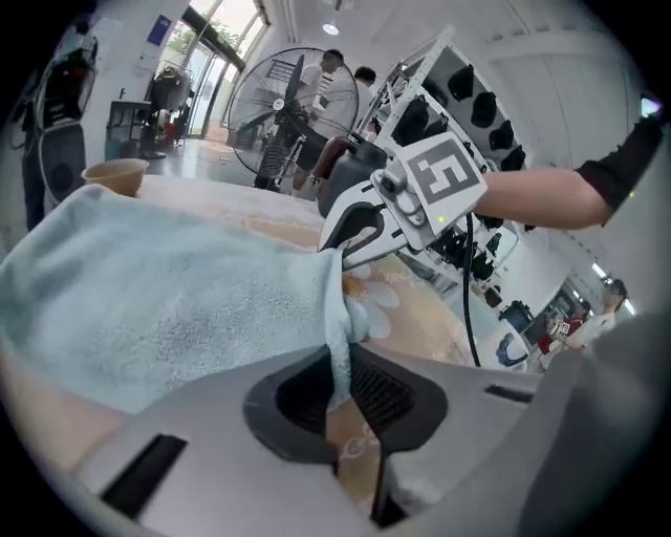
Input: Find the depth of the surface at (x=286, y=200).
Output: Approximately 15 in.
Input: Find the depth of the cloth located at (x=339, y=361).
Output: Approximately 4 in.
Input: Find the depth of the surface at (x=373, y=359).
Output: Approximately 3 in.
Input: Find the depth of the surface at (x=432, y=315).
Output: Approximately 11 in.
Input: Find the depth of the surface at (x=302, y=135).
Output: Approximately 27 in.
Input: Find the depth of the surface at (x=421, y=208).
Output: Approximately 6 in.
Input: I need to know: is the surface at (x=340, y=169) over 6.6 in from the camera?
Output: Yep.
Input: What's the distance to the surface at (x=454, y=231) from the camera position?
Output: Approximately 40 in.
